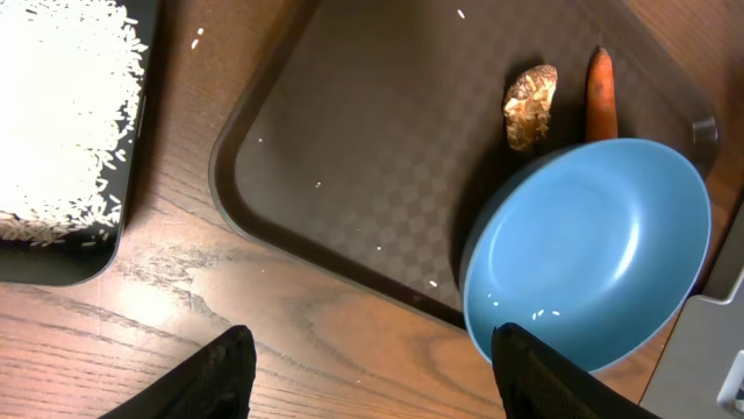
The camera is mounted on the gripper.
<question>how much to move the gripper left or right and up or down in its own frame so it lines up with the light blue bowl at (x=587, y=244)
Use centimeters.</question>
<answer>18.9 cm to the right; 10.2 cm down</answer>
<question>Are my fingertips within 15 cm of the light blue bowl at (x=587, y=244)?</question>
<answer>no</answer>
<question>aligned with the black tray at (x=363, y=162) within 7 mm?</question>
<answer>no</answer>
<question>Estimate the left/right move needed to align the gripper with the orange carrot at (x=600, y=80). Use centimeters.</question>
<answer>18.6 cm to the right</answer>
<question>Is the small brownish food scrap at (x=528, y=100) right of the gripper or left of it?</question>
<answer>right</answer>
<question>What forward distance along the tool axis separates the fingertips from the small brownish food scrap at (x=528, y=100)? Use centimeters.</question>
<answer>roughly 21.9 cm</answer>
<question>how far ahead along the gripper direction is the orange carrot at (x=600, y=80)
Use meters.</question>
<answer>roughly 0.254 m</answer>
